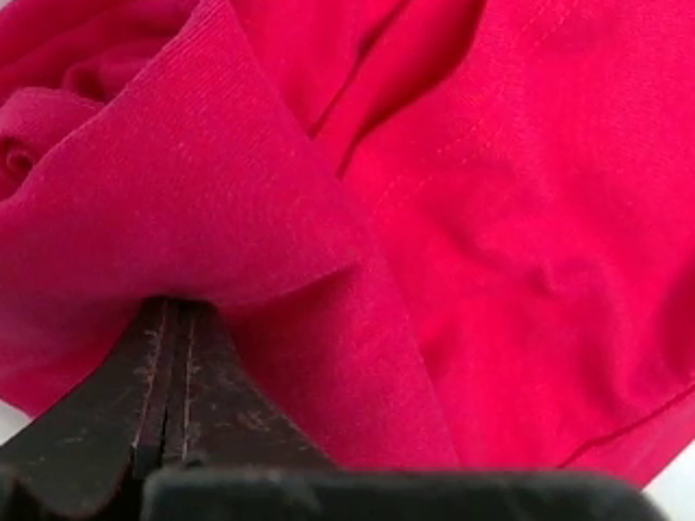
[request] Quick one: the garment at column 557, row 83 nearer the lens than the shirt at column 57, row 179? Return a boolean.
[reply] false
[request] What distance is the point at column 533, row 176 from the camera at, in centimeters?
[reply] 20.8
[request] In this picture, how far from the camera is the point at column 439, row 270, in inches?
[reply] 8.2
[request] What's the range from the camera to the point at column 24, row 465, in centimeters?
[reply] 7.5
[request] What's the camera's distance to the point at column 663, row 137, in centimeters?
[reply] 23.0
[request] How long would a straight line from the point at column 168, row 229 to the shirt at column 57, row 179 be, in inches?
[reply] 0.8
